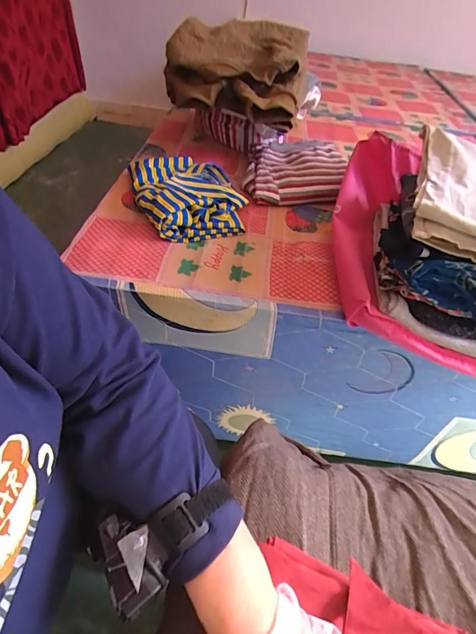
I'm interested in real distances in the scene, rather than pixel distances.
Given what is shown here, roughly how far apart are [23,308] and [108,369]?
9.0cm

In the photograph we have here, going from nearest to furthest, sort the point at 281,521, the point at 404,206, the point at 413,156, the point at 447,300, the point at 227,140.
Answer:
the point at 281,521 < the point at 447,300 < the point at 404,206 < the point at 413,156 < the point at 227,140

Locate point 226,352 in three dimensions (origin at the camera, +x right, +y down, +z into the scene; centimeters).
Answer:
(-1.8, 5.8, 61.0)

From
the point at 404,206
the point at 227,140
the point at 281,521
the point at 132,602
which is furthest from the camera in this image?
the point at 227,140

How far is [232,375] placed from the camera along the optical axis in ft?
2.127

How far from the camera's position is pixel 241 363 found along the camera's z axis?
62.5 centimetres

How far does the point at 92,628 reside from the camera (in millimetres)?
663

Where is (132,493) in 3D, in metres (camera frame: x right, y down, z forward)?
(-0.086, 0.144, 0.308)

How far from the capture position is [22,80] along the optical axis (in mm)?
1595

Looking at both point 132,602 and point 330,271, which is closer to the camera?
point 132,602

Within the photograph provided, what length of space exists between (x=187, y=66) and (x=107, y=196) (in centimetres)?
31.1

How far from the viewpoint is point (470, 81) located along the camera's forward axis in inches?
57.96

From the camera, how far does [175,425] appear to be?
0.332 m

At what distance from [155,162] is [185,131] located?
0.276 meters

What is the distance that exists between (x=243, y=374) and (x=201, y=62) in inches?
24.15

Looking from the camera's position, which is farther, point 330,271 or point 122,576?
point 330,271

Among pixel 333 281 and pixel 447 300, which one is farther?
pixel 333 281

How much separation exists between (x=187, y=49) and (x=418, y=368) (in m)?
0.741

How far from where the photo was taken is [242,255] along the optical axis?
0.629 meters

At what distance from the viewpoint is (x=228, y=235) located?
0.657 metres

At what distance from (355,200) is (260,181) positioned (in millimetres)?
190

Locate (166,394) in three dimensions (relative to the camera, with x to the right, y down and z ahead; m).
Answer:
(-0.065, 0.071, 0.347)

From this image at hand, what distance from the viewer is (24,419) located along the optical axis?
0.818 feet
